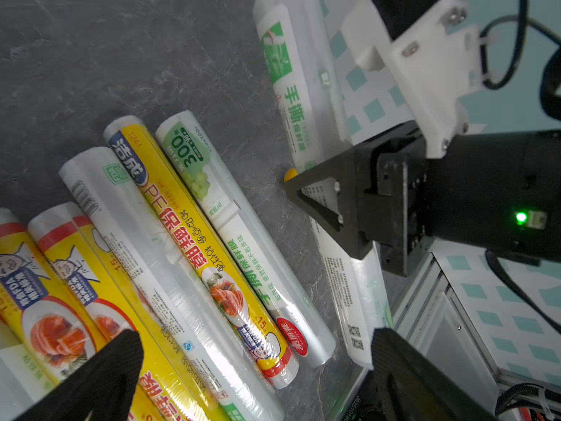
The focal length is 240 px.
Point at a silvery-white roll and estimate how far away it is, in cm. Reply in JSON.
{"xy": [110, 199], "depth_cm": 20.7}
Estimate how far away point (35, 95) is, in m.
0.237
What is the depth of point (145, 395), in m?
0.207
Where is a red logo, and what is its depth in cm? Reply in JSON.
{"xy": [294, 336], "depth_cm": 26.6}
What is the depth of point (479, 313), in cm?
45.6
